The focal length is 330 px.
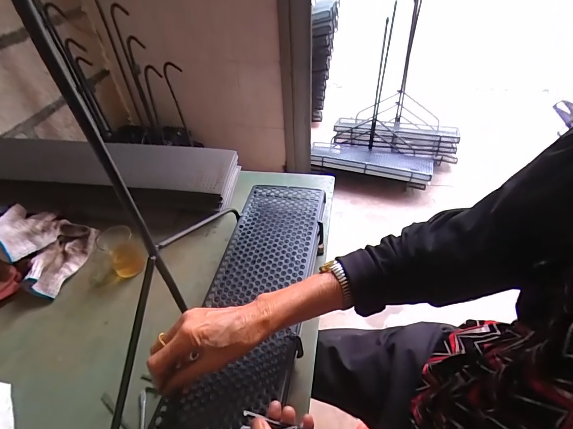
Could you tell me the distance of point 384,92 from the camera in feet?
4.861

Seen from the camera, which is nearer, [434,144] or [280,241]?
[280,241]

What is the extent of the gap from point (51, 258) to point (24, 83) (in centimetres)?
80.4

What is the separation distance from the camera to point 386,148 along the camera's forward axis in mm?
1637

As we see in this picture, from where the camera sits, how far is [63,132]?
4.552ft

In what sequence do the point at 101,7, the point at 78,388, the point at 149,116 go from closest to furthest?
the point at 78,388
the point at 101,7
the point at 149,116

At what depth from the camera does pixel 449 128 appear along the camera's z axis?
155.8cm

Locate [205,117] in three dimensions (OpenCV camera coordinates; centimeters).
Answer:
(-40.5, -48.6, 163.7)

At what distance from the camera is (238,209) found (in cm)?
69.2

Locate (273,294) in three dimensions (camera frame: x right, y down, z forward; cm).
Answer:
(-1.6, 9.8, 40.3)

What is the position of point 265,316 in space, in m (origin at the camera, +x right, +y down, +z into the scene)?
(-0.024, 0.116, 0.373)

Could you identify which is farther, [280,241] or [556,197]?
[280,241]

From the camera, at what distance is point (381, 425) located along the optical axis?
48.5cm

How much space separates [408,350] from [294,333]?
0.189 metres

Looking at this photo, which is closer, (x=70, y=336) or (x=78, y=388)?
(x=78, y=388)

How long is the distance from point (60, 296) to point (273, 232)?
1.304ft

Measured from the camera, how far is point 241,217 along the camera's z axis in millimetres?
598

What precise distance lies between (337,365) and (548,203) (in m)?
0.413

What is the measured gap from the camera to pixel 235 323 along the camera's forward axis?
1.177 ft

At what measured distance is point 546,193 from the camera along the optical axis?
0.229m

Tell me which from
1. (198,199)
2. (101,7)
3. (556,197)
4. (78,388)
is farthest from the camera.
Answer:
(101,7)

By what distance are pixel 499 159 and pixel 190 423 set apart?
1.870 metres

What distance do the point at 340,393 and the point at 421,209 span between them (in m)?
1.178
